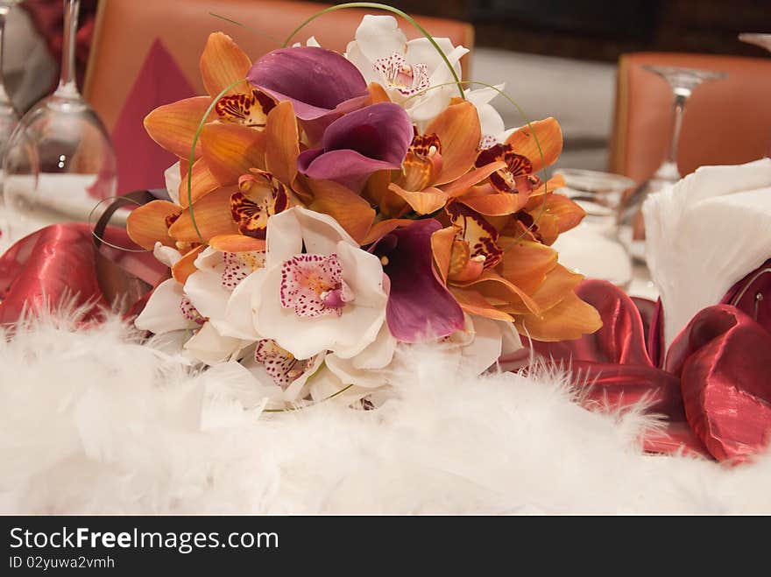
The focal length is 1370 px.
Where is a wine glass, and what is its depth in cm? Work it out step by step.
Pixel: (669, 161)
Endpoints: (629, 250), (690, 68)
Size in pixels = √((690 − 629)² + (250 − 68)²) = 192 px
Actual size ≈ 19.9 cm
Distance from the camera = focal length × actual size / size in pixels = 1370 × 19.9 / 192 = 142.0 cm
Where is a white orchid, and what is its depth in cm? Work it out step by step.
Pixel: (316, 287)
Endpoints: (278, 215), (351, 355)
Size in pixels = √((351 − 278)² + (355 − 215)²) = 158 px
Actual size ≈ 8.4 cm
Distance from the camera = focal length × actual size / size in pixels = 1370 × 8.4 / 158 = 72.8 cm
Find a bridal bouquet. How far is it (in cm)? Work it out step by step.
Pixel: (352, 215)
Endpoints: (138, 208), (573, 226)
Size in pixels = √((573 − 138)² + (226 − 208)²) = 435 px
Actual size ≈ 23.8 cm
Distance from the camera = focal length × actual size / size in pixels = 1370 × 23.8 / 435 = 75.0 cm
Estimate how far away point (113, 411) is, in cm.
65.1
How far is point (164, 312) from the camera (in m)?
0.781
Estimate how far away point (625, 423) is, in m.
0.704
